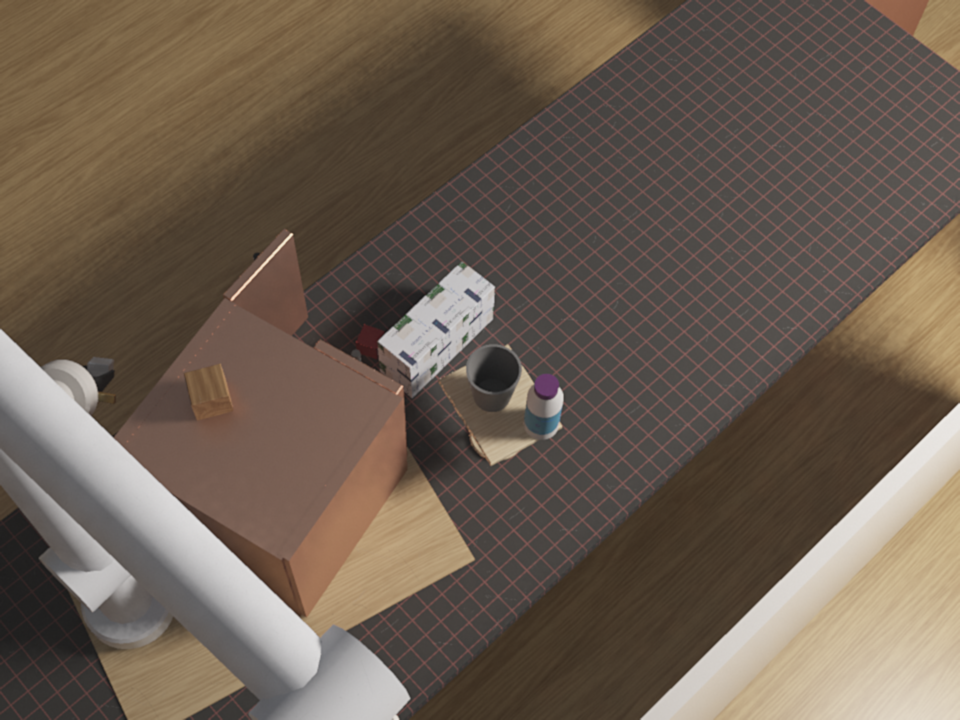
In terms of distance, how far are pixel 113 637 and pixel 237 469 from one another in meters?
0.294

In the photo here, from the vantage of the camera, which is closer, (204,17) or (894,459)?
(894,459)

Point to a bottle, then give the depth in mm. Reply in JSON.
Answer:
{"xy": [543, 407], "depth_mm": 1694}

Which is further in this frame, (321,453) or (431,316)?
(431,316)

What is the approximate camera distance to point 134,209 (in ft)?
9.528

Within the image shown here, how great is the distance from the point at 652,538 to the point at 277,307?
40.90 inches

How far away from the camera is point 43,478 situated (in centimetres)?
107.4

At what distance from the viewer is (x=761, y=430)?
2704 mm

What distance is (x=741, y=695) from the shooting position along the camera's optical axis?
8.095 feet

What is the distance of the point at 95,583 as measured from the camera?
155.2 centimetres

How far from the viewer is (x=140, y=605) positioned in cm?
170.1

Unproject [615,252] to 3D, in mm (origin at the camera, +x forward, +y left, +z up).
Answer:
(2030, -200, 158)

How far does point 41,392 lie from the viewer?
3.546ft

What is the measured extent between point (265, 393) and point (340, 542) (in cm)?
21.9

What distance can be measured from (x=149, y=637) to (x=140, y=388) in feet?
3.478

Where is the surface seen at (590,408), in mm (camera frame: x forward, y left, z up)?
(1914, -153, -67)

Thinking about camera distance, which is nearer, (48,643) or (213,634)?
(213,634)

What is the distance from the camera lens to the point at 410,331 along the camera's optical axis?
6.095 feet

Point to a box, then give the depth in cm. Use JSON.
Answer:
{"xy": [436, 329], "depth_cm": 186.0}
